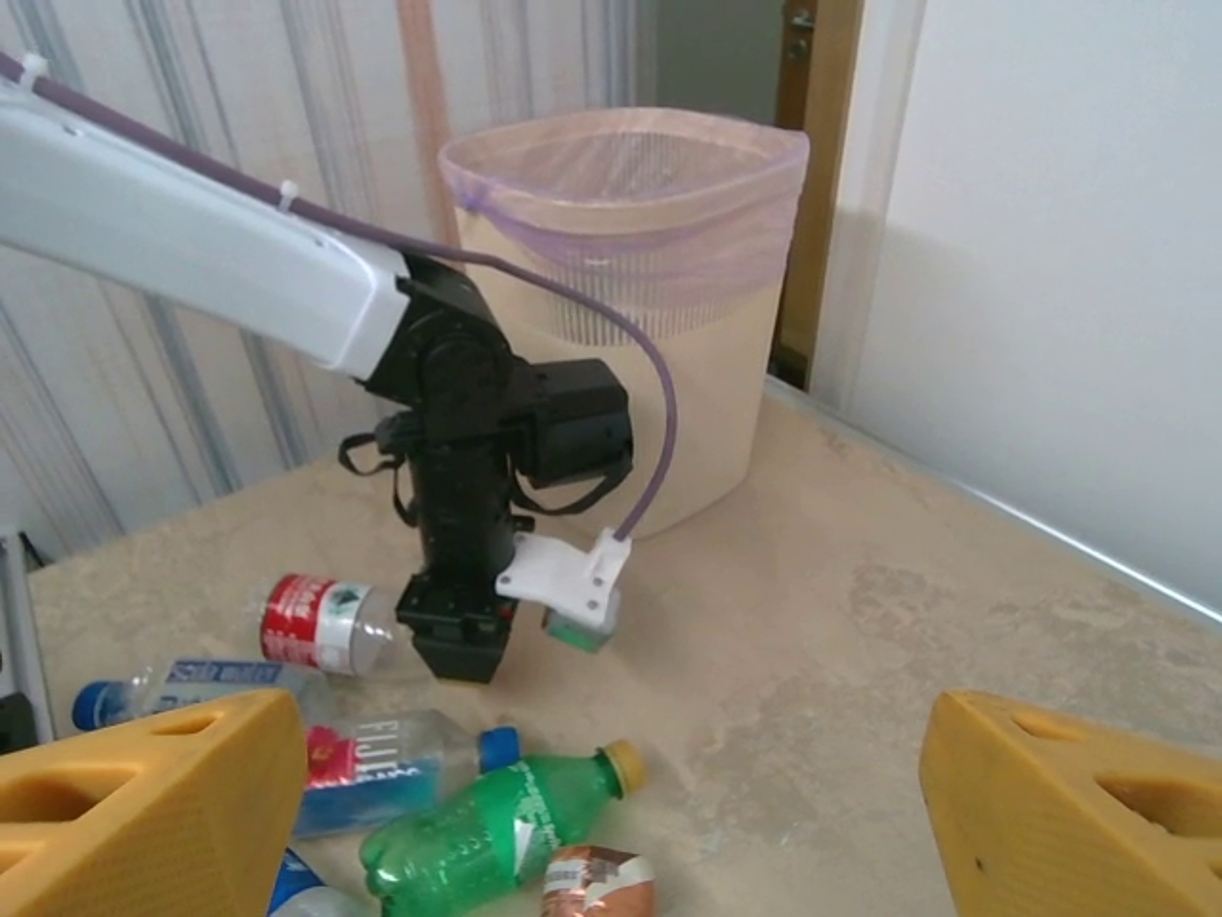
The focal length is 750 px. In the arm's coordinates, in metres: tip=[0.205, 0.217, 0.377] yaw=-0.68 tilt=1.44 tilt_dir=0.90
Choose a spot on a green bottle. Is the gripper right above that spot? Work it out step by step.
Green bottle: pixel (447, 860)
Where the gripper would land: below the picture
Gap right in the picture: about -0.094 m
Gap up in the picture: about 0.144 m
Picture right, in the arm's axes = (cos(yaw), sin(yaw)) = (cos(-0.68), sin(-0.68)) = (0.778, -0.629)
Picture up, in the arm's axes = (-sin(yaw), cos(yaw)) = (0.629, 0.778)
Move = gap right * picture right + gap up * picture up = -0.094 * (0.778, -0.629) + 0.144 * (0.629, 0.778) = (0.017, 0.171) m
New position = tip + move = (0.205, 0.217) + (0.017, 0.171) = (0.222, 0.388) m
Distance to move = sqrt(0.017^2 + 0.171^2) = 0.172 m
Lined up (within 0.02 m)? 0.172 >= 0.02, so no
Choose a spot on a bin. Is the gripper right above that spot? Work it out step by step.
Bin: pixel (659, 211)
Where the gripper would land: below the picture
Gap right in the picture: about 0.025 m
Gap up in the picture: about 0.415 m
Picture right, in the arm's axes = (cos(yaw), sin(yaw)) = (cos(-0.68), sin(-0.68)) = (0.778, -0.629)
Picture up, in the arm's axes = (-sin(yaw), cos(yaw)) = (0.629, 0.778)
Move = gap right * picture right + gap up * picture up = 0.025 * (0.778, -0.629) + 0.415 * (0.629, 0.778) = (0.280, 0.307) m
New position = tip + move = (0.205, 0.217) + (0.280, 0.307) = (0.485, 0.524) m
Distance to move = sqrt(0.280^2 + 0.307^2) = 0.416 m
Lined up (within 0.02 m)? 0.416 >= 0.02, so no
